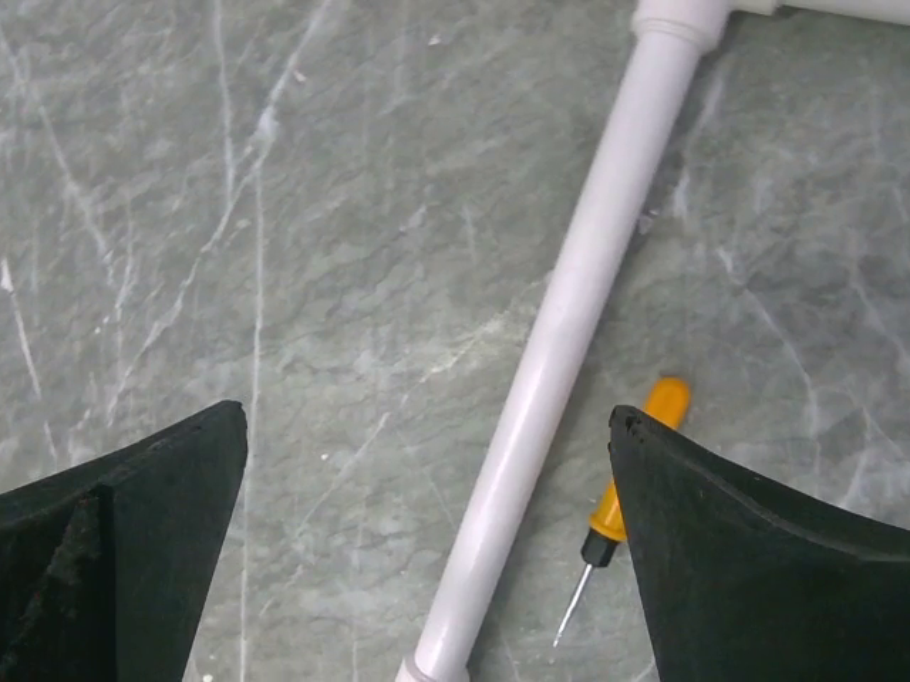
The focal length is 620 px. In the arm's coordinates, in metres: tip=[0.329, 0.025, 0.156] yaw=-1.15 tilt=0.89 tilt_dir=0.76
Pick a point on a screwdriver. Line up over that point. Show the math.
Screwdriver: at (603, 536)
Where the gripper would land: (547, 370)
Offset right in the picture: about 0.021 m
Offset up in the picture: about -0.072 m
Picture right, in the arm's axes = (cos(yaw), sin(yaw)) = (cos(-1.15), sin(-1.15)) = (0.408, -0.913)
Picture up, in the arm's axes = (-sin(yaw), cos(yaw)) = (0.913, 0.408)
Move = offset right * picture right + offset up * picture up = 0.021 * (0.408, -0.913) + (-0.072) * (0.913, 0.408) = (-0.057, -0.049) m
Target = tip + move = (0.329, 0.025) + (-0.057, -0.049) = (0.272, -0.024) m
Length of the move = sqrt((-0.057)^2 + (-0.049)^2) = 0.075 m
Lined up before moving (within 0.02 m)? 0.075 >= 0.02, so no
